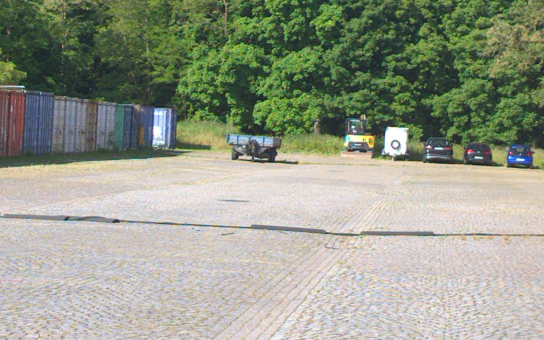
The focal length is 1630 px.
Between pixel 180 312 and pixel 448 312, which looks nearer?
pixel 180 312

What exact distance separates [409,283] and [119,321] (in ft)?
18.1

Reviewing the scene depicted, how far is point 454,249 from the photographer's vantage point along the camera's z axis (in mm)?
23551

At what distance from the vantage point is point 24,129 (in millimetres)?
60667

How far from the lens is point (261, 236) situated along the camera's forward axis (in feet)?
80.5

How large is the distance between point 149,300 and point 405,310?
234cm

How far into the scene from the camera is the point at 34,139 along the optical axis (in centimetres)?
6202

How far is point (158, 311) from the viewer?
1355 cm

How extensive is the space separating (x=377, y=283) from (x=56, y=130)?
4981 cm

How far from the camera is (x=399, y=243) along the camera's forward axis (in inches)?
985

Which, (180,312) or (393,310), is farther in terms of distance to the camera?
(393,310)

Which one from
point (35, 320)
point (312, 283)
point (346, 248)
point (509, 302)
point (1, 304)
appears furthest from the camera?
point (346, 248)

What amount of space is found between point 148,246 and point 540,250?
20.2 feet

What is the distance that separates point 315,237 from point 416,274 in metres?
6.66

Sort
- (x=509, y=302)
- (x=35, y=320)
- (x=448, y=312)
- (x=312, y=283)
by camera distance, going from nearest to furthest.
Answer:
(x=35, y=320)
(x=448, y=312)
(x=509, y=302)
(x=312, y=283)

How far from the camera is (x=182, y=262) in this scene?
61.3 feet

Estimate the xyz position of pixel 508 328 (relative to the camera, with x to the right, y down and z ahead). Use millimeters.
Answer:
(1957, 1300, 13578)

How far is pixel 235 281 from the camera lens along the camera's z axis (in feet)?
55.8

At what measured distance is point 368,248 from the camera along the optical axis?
79.1ft

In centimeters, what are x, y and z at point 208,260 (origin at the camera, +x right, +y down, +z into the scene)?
(-75, 106, 1936)

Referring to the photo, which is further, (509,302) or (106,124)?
(106,124)

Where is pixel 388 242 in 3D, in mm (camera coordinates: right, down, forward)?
(1783, 1109, 25062)

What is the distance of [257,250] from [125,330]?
31.2 feet
